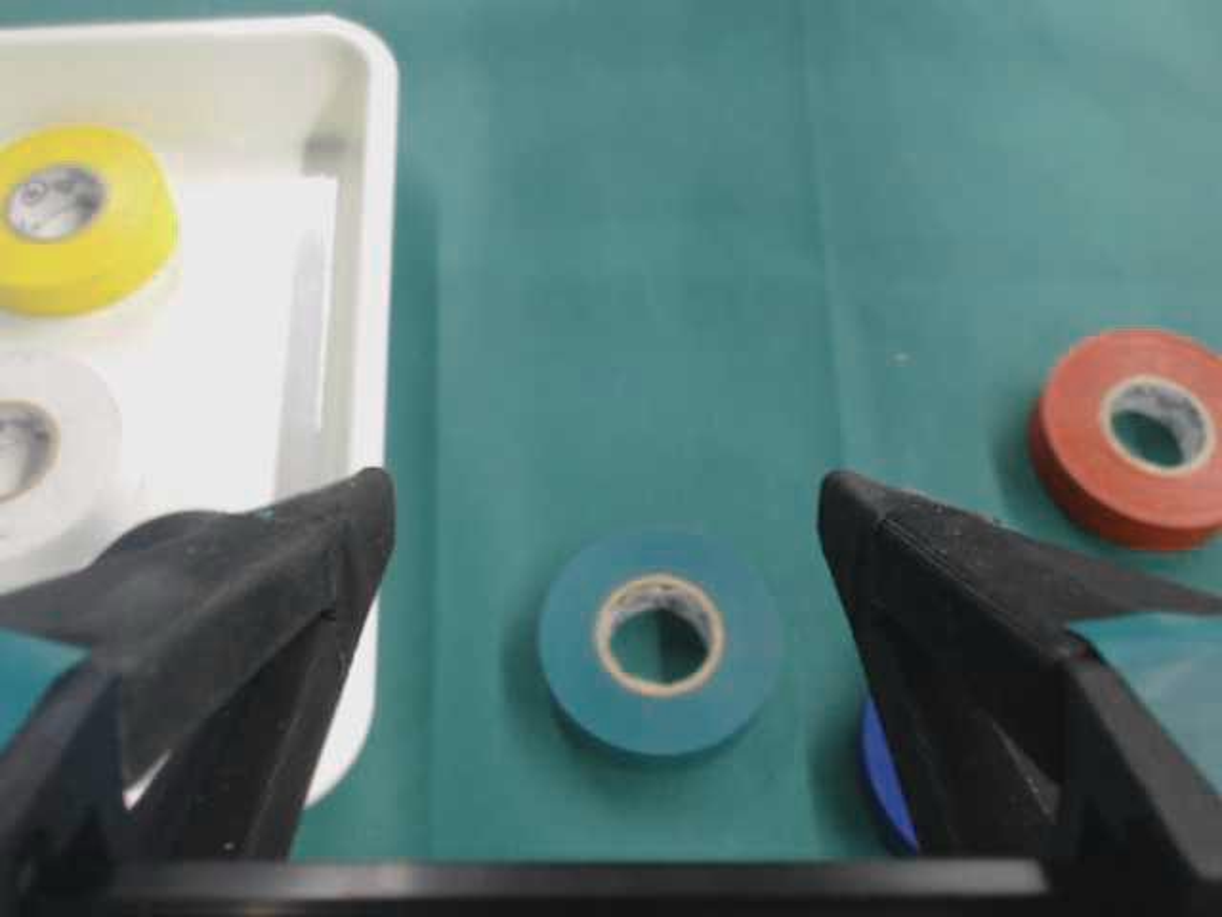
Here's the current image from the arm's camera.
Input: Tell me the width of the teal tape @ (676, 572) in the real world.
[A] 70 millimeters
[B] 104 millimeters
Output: [A] 70 millimeters
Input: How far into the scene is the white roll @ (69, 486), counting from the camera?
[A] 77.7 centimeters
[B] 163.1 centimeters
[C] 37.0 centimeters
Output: [C] 37.0 centimeters
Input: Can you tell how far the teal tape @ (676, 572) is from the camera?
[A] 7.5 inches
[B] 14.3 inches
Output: [B] 14.3 inches
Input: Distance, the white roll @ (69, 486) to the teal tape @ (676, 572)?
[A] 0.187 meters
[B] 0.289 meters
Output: [A] 0.187 meters
